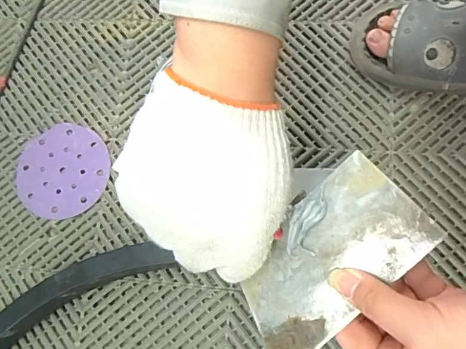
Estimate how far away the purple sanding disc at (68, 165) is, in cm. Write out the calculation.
Edge pixels: (62, 122), (62, 220)
True size ≈ 14.4 cm
Size in pixels = 220 − 122 = 98 px
Focal length ≈ 430 px
Distance = focal length × true size ÷ size in pixels = 430 × 14.4 ÷ 98 = 63.2 cm
